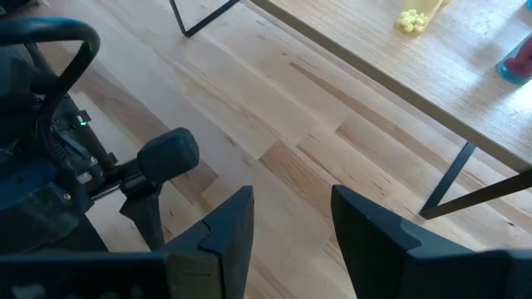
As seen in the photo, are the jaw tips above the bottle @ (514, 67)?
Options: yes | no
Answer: no
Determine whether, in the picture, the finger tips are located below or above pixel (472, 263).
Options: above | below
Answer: above
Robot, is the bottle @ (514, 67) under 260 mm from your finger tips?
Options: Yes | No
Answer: Yes
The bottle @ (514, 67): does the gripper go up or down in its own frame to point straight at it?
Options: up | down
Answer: up
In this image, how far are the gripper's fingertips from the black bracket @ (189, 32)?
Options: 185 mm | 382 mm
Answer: 382 mm
